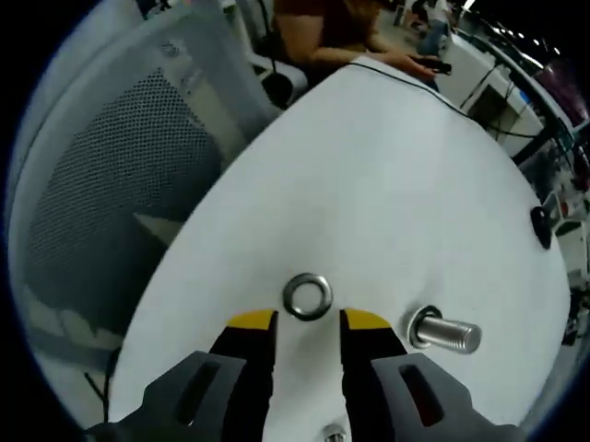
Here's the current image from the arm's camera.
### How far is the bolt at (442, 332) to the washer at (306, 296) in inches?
4.0

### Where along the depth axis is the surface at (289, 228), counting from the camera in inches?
5.9

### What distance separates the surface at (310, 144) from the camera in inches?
6.9

